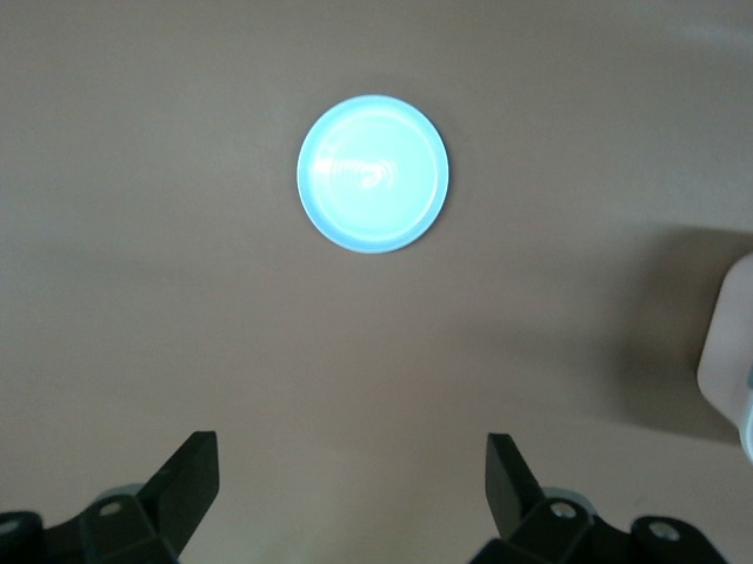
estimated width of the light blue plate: 18 cm.
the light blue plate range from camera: 56 cm.
